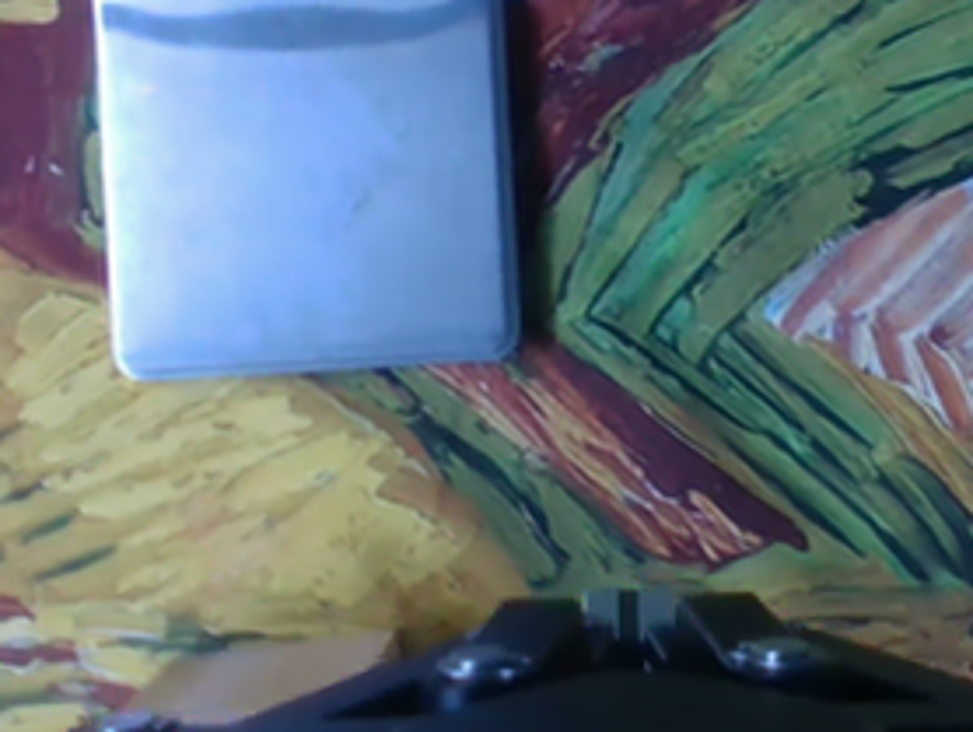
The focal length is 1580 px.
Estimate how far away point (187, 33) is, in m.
0.395
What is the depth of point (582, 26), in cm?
40.9
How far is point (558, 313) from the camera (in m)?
0.407
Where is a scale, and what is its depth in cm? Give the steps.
Position in the image: (302, 50)
Edge pixels: (103, 137), (505, 115)
Size in pixels = √((505 − 103)² + (137 − 115)²) = 403 px
True size ≈ 10.0 cm
Distance = focal length × true size ÷ size in pixels = 1580 × 10.0 ÷ 403 = 39.2 cm
